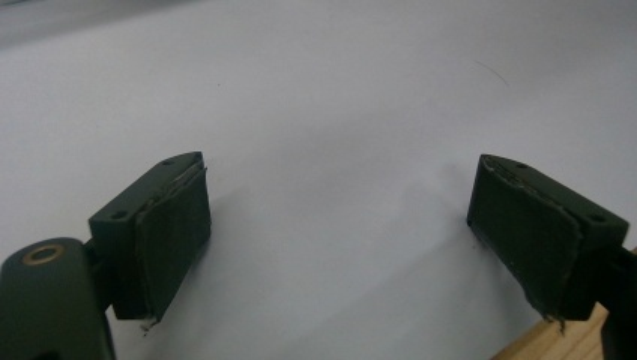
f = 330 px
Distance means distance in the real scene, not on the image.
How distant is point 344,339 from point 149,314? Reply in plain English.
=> That's roughly 4.9 cm.
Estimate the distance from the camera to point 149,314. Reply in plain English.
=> Depth: 6.2 cm.
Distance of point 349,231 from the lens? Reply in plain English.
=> It's about 10.3 cm away.
